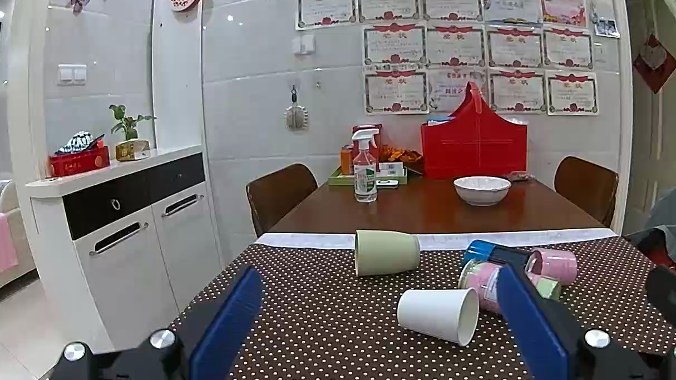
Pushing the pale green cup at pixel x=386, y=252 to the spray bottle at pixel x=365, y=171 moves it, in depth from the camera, farther
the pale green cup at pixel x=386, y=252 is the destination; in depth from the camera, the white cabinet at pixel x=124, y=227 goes closer
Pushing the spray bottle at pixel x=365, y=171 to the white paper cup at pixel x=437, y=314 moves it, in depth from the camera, closer
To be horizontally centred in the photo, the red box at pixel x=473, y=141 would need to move left.
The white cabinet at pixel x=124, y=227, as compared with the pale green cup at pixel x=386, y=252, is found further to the left in the image.
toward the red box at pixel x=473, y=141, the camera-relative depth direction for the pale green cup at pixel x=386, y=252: farther
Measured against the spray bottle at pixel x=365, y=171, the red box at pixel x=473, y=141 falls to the right in the image.
